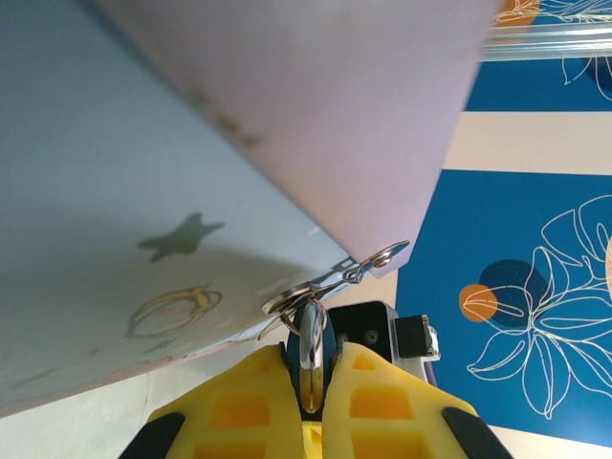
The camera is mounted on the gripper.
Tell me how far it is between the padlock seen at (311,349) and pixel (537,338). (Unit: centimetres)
In the real scene, the padlock seen at (311,349) and pixel (537,338) are separated by 65.6 cm, point to point.
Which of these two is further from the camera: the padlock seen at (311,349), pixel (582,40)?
Of the padlock seen at (311,349) and pixel (582,40), the one with the larger depth is pixel (582,40).
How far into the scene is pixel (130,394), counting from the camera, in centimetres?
The distance between the lens and pixel (130,394) is 19.2 cm.
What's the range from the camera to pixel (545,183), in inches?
Seen from the camera, pixel (545,183) lies at a depth of 24.9 in.
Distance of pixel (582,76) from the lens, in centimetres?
In camera coordinates, pixel (582,76) has a depth of 64.6 cm.
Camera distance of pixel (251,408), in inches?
The camera sees pixel (251,408) at a depth of 2.6 in.
